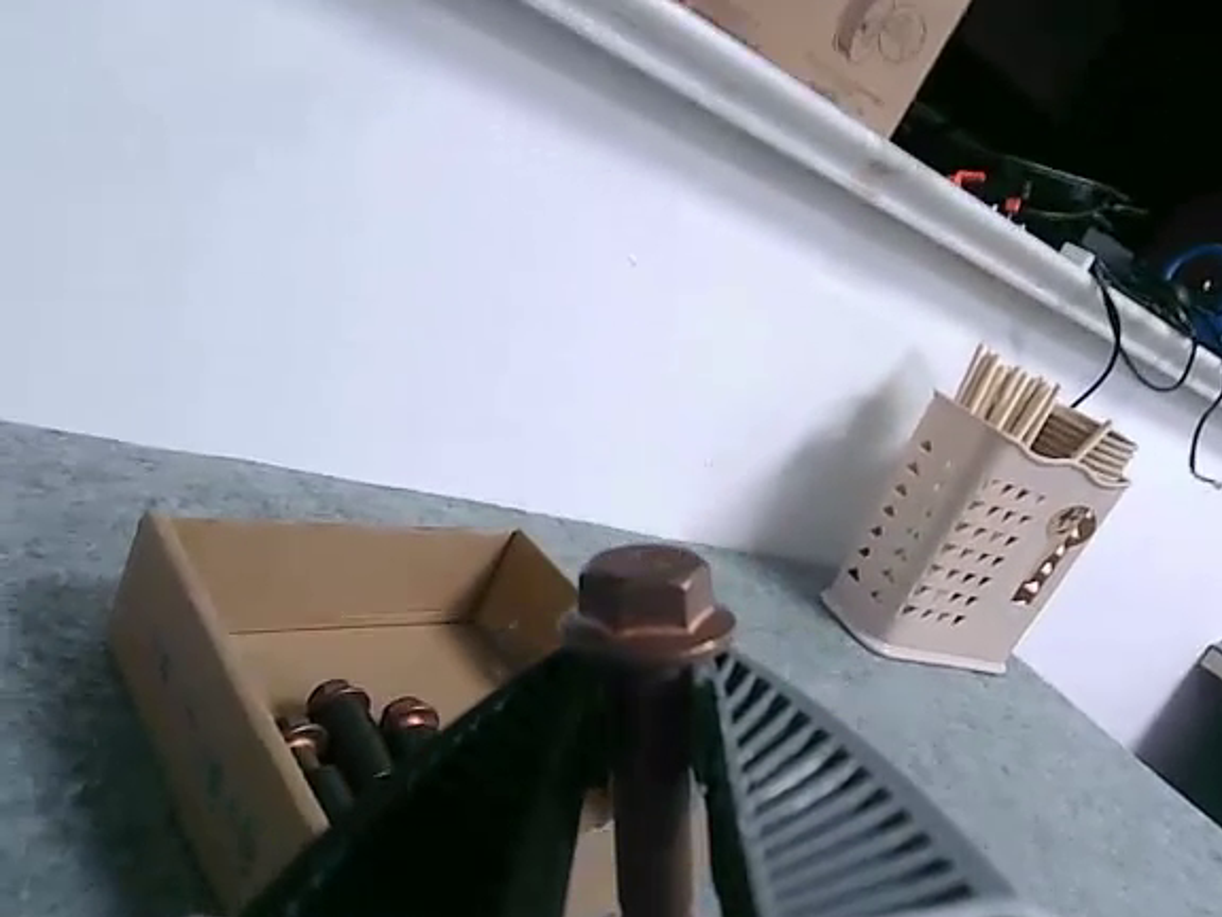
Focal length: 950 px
[request] The perforated beige basket at (983, 521) width?
[reply] That'd be about 0.142 metres.
[request] Say which is more distant from the camera: the cardboard box at (864, 54) or the copper-headed bolt at (408, 727).
[reply] The cardboard box lies farther out.
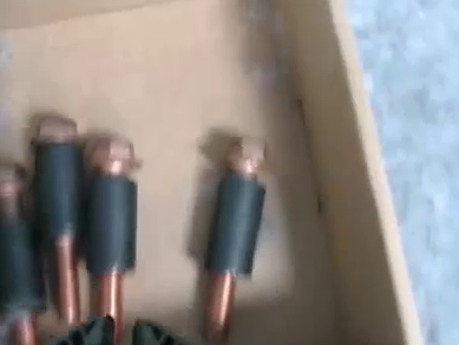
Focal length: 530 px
[request] The dark metal sleeve at (236, 219) width?
[reply] That'd be about 0.017 metres.
